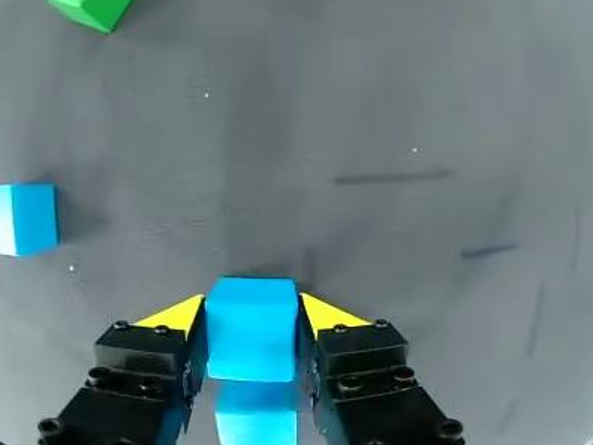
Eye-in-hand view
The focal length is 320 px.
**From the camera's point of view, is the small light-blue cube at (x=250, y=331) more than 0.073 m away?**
Yes

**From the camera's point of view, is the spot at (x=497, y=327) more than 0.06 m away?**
Yes

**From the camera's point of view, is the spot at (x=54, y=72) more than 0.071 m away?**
Yes

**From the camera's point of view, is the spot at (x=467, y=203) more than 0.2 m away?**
No

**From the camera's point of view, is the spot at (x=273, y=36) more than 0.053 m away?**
Yes

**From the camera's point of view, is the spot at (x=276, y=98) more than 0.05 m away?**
Yes

